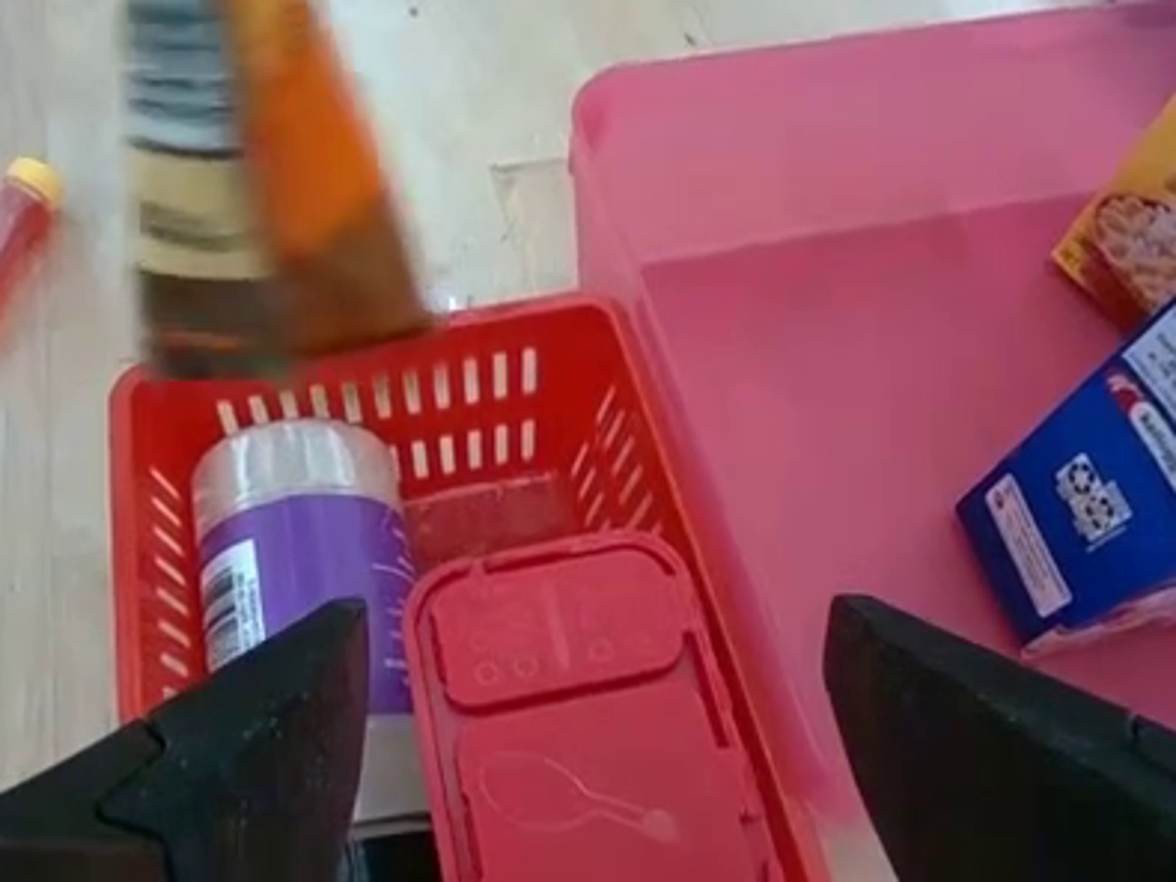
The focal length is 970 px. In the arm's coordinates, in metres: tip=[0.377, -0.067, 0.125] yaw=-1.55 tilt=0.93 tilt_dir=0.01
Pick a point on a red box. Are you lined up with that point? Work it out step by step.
Red box: pixel (570, 734)
Where the gripper would land if it went straight down: (568, 740)
Offset right in the picture ≈ 0.001 m
Offset up in the picture ≈ 0.001 m
Picture right, in the arm's axes = (cos(yaw), sin(yaw)) = (cos(-1.55), sin(-1.55)) = (0.021, -1.000)
Picture up, in the arm's axes = (-sin(yaw), cos(yaw)) = (1.000, 0.021)
Move = offset right × picture right + offset up × picture up = 0.001 × (0.021, -1.000) + 0.001 × (1.000, 0.021) = (0.001, -0.001) m
New position = tip + move = (0.377, -0.067) + (0.001, -0.001) = (0.378, -0.068) m
Distance to move = √(0.001² + (-0.001)²) = 0.001 m
Lined up (within 0.02 m)? 0.001 < 0.02, so yes
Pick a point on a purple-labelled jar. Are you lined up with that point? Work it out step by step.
Purple-labelled jar: pixel (290, 552)
Where the gripper would land if it went straight down: (568, 740)
Offset right in the picture ≈ -0.052 m
Offset up in the picture ≈ 0.048 m
Picture right, in the arm's axes = (cos(yaw), sin(yaw)) = (cos(-1.55), sin(-1.55)) = (0.021, -1.000)
Picture up, in the arm's axes = (-sin(yaw), cos(yaw)) = (1.000, 0.021)
Move = offset right × picture right + offset up × picture up = -0.052 × (0.021, -1.000) + 0.048 × (1.000, 0.021) = (0.047, 0.053) m
New position = tip + move = (0.377, -0.067) + (0.047, 0.053) = (0.424, -0.014) m
Distance to move = √(0.047² + 0.053²) = 0.071 m
Lined up (within 0.02 m)? 0.071 ≥ 0.02, so no
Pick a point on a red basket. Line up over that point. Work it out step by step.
Red basket: pixel (189, 466)
Where the gripper would land if it went straight down: (568, 740)
Offset right in the picture ≈ -0.079 m
Offset up in the picture ≈ 0.074 m
Picture right, in the arm's axes = (cos(yaw), sin(yaw)) = (cos(-1.55), sin(-1.55)) = (0.021, -1.000)
Picture up, in the arm's axes = (-sin(yaw), cos(yaw)) = (1.000, 0.021)
Move = offset right × picture right + offset up × picture up = -0.079 × (0.021, -1.000) + 0.074 × (1.000, 0.021) = (0.072, 0.081) m
New position = tip + move = (0.377, -0.067) + (0.072, 0.081) = (0.449, 0.014) m
Distance to move = √(0.072² + 0.081²) = 0.108 m
Lined up to begin with (within 0.02 m)? 0.108 ≥ 0.02, so no
